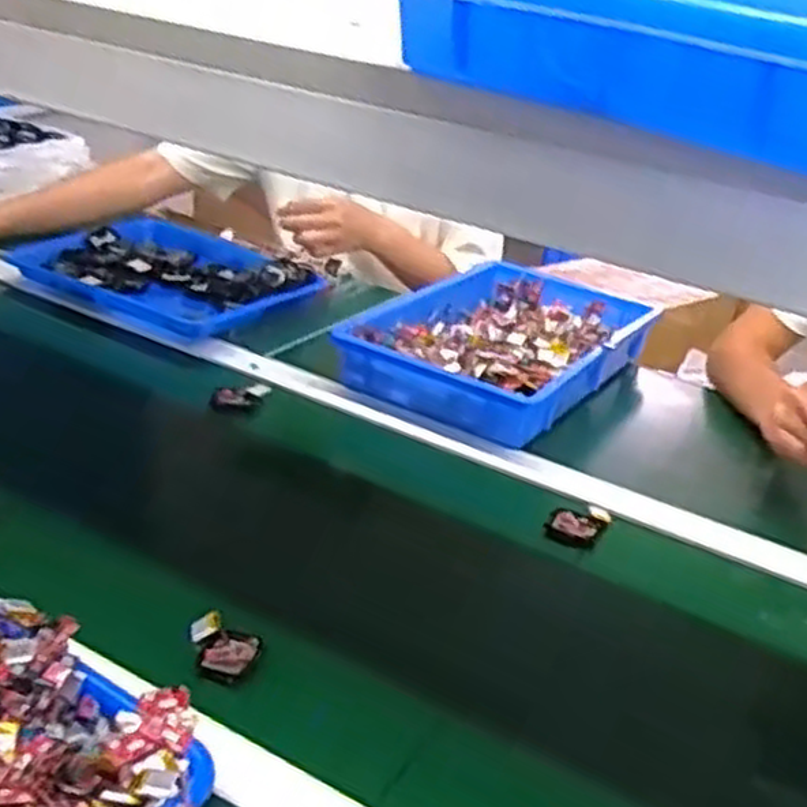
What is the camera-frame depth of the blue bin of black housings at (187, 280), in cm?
120.2
